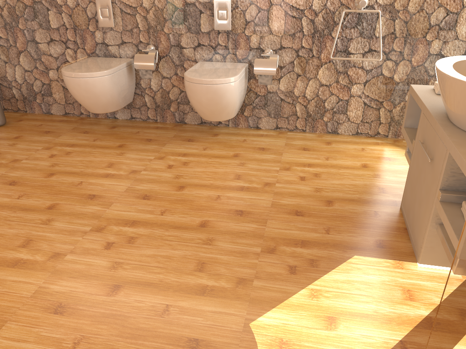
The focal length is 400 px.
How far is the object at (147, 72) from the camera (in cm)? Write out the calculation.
Edges: (139, 70), (153, 70)
Actual span: about 10.9 cm
Apparent span = 153 - 139 = 14 px
Depth = focal length * actual span / apparent span = 400 * 10.9 / 14 = 311.4 cm
